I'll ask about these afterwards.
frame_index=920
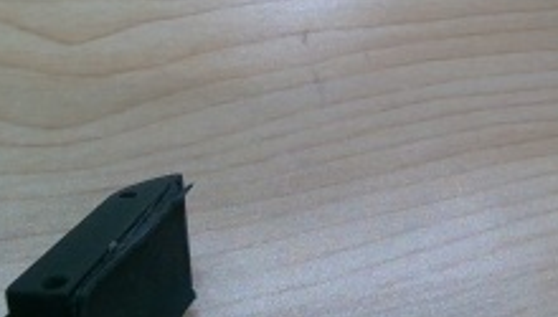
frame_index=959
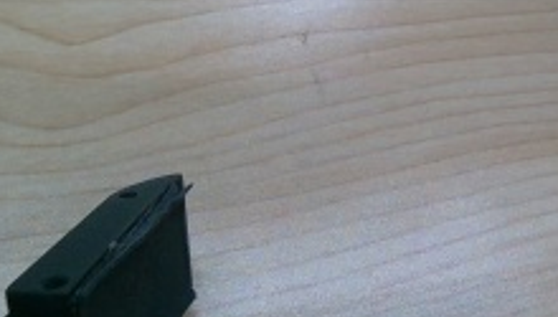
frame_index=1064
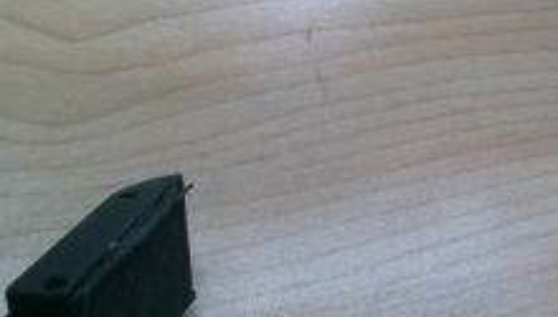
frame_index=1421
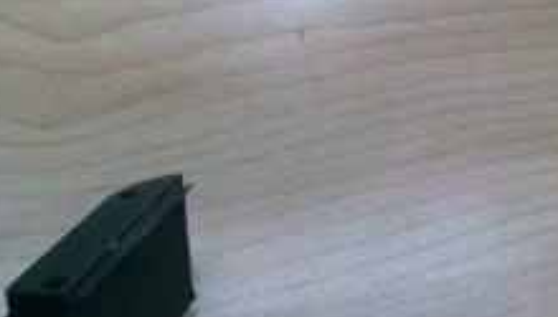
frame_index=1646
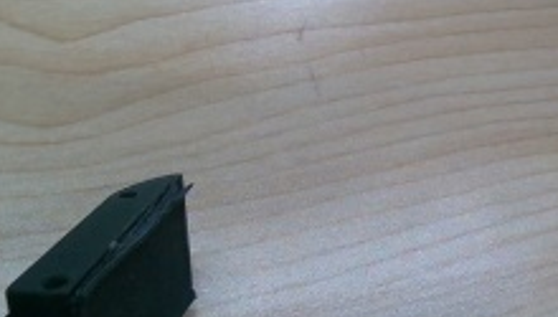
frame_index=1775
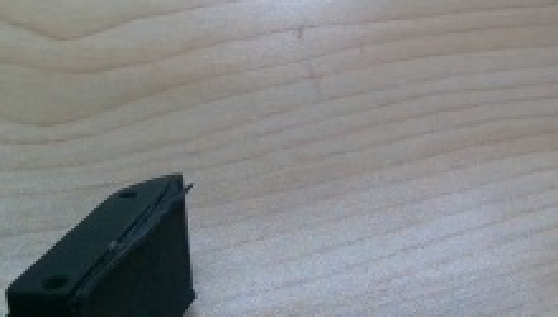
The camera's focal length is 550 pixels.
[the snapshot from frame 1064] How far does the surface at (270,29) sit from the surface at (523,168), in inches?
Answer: ~3.0 inches
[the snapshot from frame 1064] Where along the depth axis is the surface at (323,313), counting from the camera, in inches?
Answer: Approximately 4.2 inches.
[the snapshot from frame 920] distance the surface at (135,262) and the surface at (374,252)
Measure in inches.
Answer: About 2.3 inches.
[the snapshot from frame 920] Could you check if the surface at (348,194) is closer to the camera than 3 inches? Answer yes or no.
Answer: no
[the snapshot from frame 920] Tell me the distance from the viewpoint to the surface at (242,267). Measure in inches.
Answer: About 4.4 inches.
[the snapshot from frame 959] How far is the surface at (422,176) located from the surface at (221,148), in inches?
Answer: Roughly 1.9 inches.
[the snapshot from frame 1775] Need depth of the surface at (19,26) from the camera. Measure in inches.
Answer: The depth is 5.4 inches.
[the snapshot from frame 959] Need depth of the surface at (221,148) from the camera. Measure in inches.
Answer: Its depth is about 5.0 inches.
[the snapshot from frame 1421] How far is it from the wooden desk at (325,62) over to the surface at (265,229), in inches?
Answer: Estimated: 2.0 inches.
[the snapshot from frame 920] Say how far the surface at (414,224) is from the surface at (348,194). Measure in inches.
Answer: Around 0.6 inches, point to point.
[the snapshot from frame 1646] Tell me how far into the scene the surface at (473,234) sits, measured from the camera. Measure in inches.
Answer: The camera is 4.7 inches from the surface at (473,234).
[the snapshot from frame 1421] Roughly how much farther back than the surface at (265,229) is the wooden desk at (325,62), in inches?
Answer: Looks like 1.1 inches.
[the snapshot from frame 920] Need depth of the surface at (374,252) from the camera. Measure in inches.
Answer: The depth is 4.6 inches.
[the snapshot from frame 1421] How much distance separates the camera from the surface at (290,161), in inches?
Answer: About 4.9 inches.
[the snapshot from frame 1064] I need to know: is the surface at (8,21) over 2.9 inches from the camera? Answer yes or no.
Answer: yes
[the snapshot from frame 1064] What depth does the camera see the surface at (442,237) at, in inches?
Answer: 4.7 inches or so.
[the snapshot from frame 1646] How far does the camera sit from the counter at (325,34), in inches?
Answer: 5.8 inches, roughly.
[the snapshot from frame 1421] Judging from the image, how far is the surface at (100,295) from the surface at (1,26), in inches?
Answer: I'd say 3.8 inches.
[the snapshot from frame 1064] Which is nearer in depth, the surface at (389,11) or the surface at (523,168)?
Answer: The surface at (523,168) is closest.
